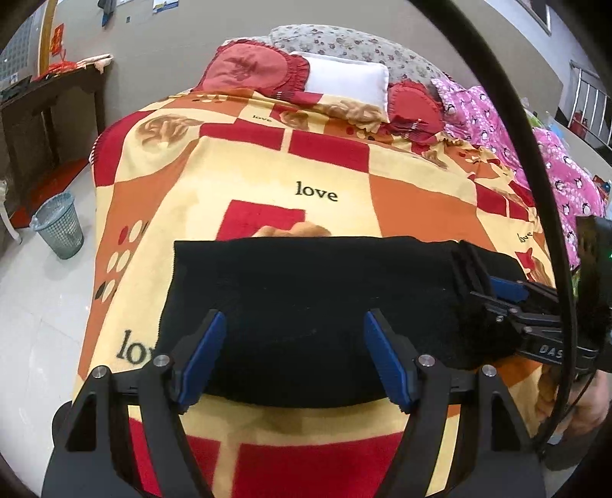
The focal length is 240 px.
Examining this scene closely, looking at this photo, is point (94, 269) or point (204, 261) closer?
point (204, 261)

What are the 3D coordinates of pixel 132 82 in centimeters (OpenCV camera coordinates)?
(-104.3, -108.0, 95.2)

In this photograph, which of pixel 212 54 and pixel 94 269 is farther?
pixel 212 54

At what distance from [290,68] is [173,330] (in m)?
0.876

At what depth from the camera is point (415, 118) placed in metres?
0.711

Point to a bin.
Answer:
[57, 226]

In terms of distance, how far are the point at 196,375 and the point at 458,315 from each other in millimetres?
205

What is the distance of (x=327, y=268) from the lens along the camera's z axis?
0.175 meters

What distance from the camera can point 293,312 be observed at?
0.493 feet

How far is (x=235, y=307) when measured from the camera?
5.79 inches

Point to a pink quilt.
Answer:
(546, 152)

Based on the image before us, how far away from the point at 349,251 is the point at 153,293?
164 mm

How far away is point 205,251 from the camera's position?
16.7cm

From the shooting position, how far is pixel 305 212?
26.2 centimetres

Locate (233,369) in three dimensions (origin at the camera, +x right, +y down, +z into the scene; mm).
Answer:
(-36, 70, 122)

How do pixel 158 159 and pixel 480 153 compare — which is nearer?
pixel 158 159

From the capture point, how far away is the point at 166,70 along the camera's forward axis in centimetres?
93.7

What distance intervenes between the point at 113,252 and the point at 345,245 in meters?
0.351

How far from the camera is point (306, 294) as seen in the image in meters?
0.162
